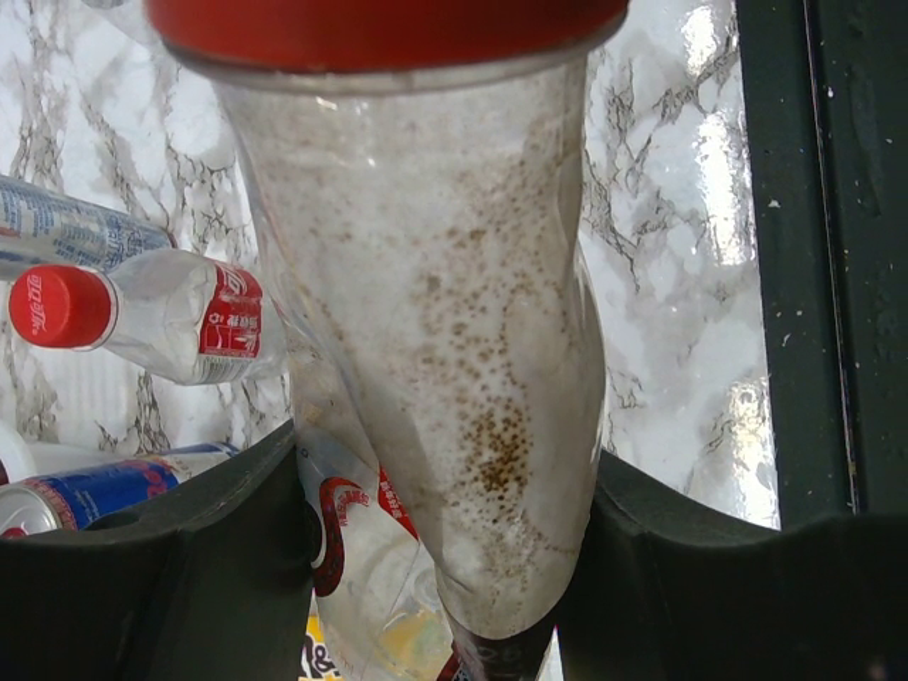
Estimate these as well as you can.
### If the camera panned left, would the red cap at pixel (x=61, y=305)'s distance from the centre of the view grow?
No

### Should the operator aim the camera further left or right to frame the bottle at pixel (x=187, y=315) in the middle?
Left

